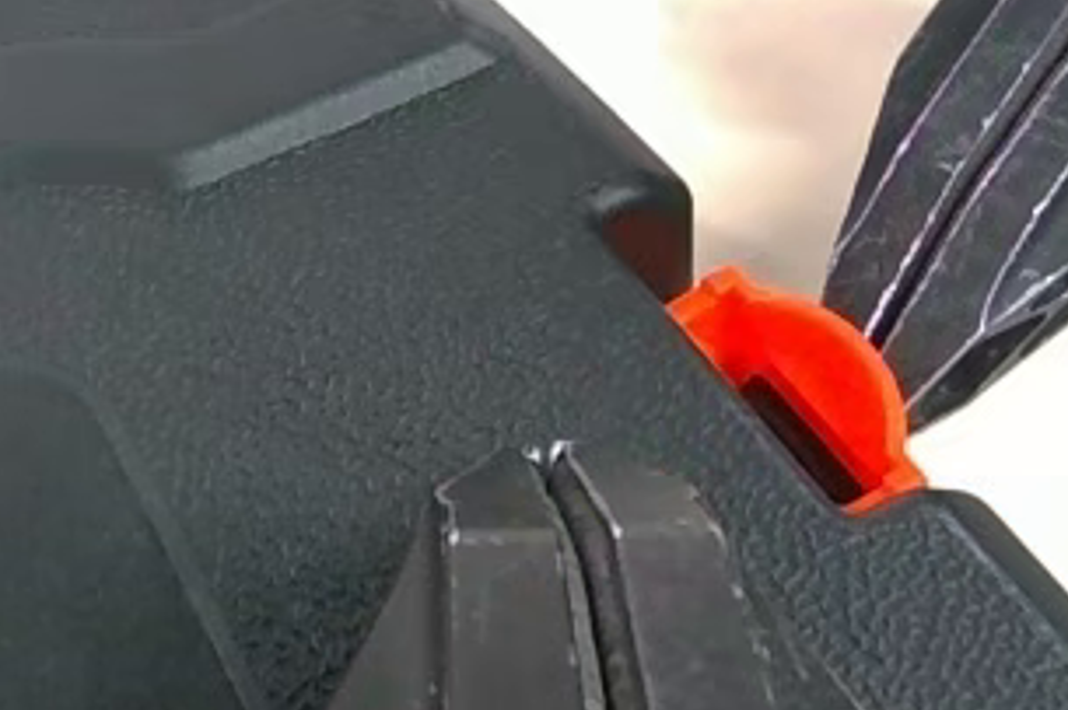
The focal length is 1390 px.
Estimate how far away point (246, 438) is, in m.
0.111
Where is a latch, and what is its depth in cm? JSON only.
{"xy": [786, 358], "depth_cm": 11.6}
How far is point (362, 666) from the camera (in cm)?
7.6
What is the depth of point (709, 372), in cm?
11.4
